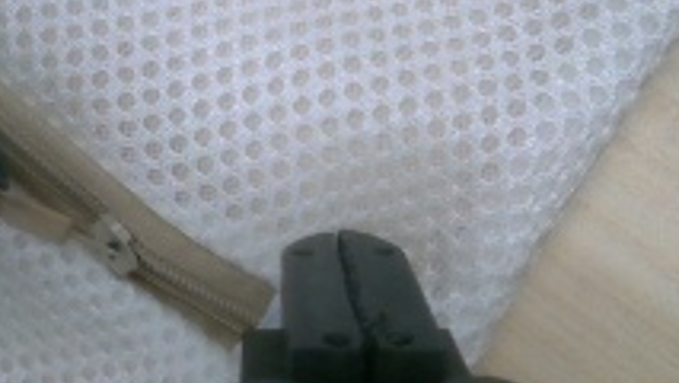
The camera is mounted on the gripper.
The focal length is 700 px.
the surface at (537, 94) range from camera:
11.0 centimetres.
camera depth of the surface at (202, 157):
11.4 centimetres.
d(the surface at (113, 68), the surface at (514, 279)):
7.5 centimetres.
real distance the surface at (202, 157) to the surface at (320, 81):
2.3 centimetres.
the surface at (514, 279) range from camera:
10.9 centimetres.
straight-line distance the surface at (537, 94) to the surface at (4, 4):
9.2 centimetres.
